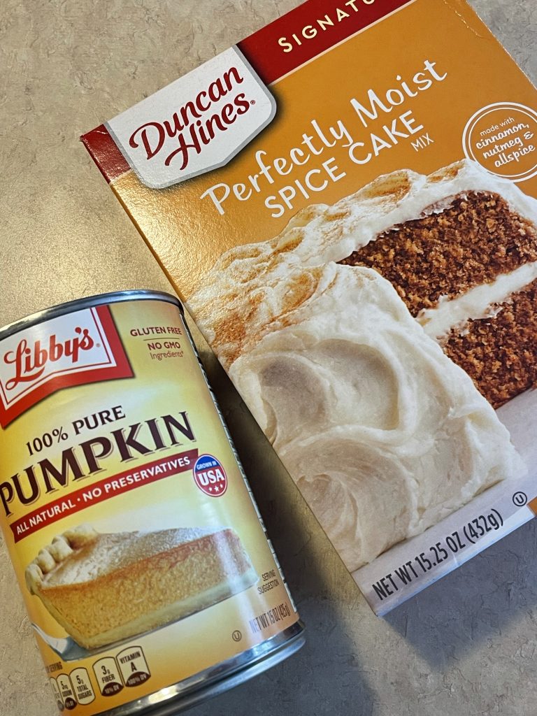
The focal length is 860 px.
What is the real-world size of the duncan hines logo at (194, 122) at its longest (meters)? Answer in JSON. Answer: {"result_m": 0.054}
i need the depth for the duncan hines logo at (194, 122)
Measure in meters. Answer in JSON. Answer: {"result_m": 0.301}
